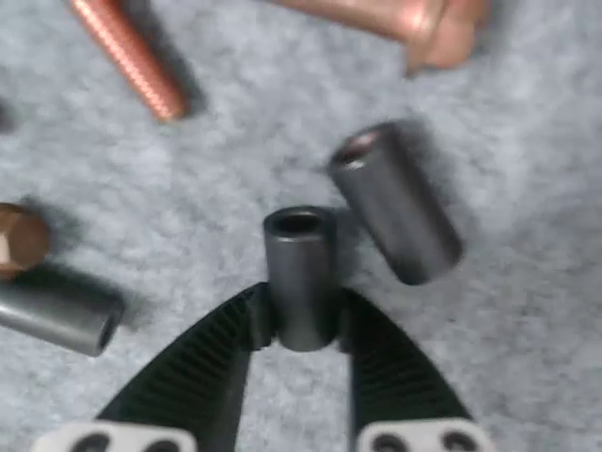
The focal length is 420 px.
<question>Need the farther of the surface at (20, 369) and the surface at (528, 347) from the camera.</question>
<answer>surface at (20, 369)</answer>
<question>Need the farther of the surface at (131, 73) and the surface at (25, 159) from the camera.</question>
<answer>surface at (25, 159)</answer>
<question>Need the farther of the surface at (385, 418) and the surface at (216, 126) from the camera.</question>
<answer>surface at (216, 126)</answer>
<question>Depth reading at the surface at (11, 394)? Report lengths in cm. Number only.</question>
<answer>16.2</answer>
